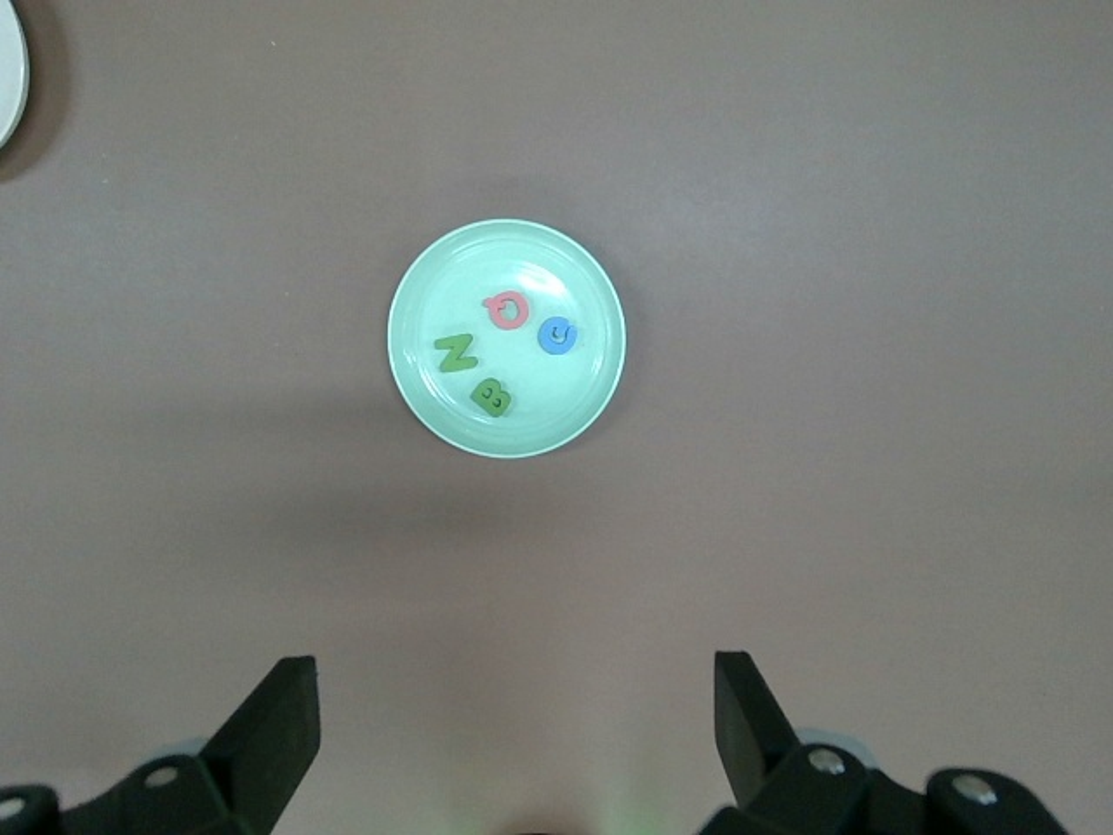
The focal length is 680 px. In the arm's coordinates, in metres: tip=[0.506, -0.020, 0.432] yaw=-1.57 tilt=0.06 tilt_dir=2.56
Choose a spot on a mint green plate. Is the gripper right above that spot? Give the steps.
Mint green plate: pixel (508, 329)
Going straight down, the gripper lands at: (559, 408)
Offset right in the picture ≈ -0.043 m
Offset up in the picture ≈ 0.068 m
Picture right, in the arm's axes = (cos(yaw), sin(yaw)) = (cos(-1.57), sin(-1.57)) = (0.001, -1.000)
Picture up, in the arm's axes = (-sin(yaw), cos(yaw)) = (1.000, 0.001)
Move = offset right * picture right + offset up * picture up = -0.043 * (0.001, -1.000) + 0.068 * (1.000, 0.001) = (0.068, 0.043) m
Target = tip + move = (0.506, -0.020) + (0.068, 0.043) = (0.574, 0.023) m
Length of the move = sqrt(0.068^2 + 0.043^2) = 0.080 m
Lined up (within 0.02 m)? 0.080 >= 0.02, so no
